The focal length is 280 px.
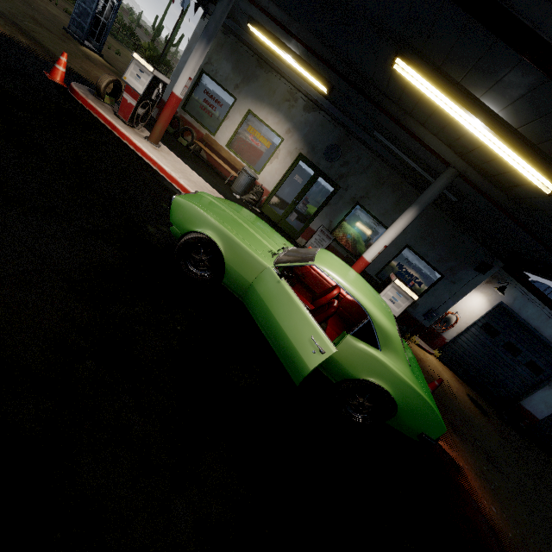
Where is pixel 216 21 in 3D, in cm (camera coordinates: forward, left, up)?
(628, 136, 580)

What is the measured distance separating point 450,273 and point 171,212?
31.2 feet

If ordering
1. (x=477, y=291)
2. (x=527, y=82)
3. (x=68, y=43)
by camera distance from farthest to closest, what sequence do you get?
(x=68, y=43)
(x=477, y=291)
(x=527, y=82)

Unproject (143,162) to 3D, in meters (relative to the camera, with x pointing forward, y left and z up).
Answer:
(6.48, 3.11, 2.66)

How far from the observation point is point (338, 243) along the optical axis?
10.3m

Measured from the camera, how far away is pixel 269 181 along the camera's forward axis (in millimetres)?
10484

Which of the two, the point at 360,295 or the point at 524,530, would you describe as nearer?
the point at 360,295

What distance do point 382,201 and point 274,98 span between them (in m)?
5.27

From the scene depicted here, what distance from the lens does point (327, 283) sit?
5355mm

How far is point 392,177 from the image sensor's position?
30.9 feet

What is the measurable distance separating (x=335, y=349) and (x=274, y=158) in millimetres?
8883

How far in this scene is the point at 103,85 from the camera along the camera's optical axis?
6.96 meters

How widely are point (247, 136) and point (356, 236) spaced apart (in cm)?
555

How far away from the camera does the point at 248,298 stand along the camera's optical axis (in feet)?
12.5

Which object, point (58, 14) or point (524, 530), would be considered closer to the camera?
point (524, 530)

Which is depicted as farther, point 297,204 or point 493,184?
point 297,204

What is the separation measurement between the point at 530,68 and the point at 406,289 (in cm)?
420

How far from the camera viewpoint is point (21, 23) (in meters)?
8.74

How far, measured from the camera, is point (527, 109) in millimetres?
3232

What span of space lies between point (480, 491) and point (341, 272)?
16.0ft

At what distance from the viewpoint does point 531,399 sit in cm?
1073

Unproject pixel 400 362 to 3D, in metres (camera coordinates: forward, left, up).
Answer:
(3.73, -1.68, -1.17)

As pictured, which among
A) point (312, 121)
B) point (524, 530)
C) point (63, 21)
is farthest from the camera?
point (63, 21)
